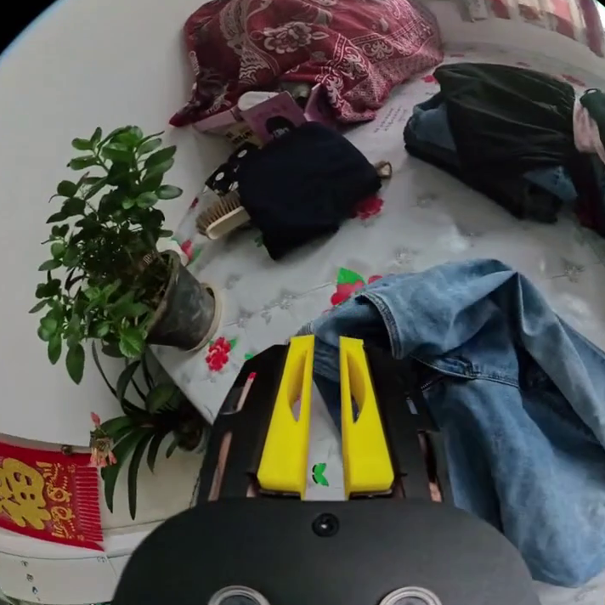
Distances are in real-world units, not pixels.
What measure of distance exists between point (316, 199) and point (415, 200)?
6.65 inches

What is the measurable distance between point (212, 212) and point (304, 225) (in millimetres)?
287

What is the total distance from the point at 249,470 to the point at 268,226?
1.370 ft

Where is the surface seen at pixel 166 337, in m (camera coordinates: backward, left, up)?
(-0.394, 0.245, -0.055)

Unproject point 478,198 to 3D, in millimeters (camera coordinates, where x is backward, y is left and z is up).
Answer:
(-311, -280, 184)

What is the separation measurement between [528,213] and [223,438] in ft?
1.46

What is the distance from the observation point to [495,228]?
0.28 metres

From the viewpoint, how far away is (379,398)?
80 mm

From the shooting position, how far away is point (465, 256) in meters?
0.29

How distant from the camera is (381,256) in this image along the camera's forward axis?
0.35m

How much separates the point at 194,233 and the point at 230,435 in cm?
77.5

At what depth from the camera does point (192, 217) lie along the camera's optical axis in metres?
0.77

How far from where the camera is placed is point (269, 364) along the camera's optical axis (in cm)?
9.9

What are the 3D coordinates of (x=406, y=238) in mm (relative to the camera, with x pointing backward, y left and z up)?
(-346, -158, 104)

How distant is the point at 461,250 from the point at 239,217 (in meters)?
0.44

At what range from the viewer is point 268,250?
0.45 meters

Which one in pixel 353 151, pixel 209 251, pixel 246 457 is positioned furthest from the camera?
pixel 209 251

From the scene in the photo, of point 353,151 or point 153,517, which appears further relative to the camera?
point 153,517

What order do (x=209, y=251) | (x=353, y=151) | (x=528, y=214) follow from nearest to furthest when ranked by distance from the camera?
1. (x=528, y=214)
2. (x=353, y=151)
3. (x=209, y=251)

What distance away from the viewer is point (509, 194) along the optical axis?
25.3cm

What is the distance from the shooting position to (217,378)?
1.384 feet

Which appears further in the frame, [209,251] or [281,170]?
[209,251]

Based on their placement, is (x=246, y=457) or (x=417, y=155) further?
(x=417, y=155)
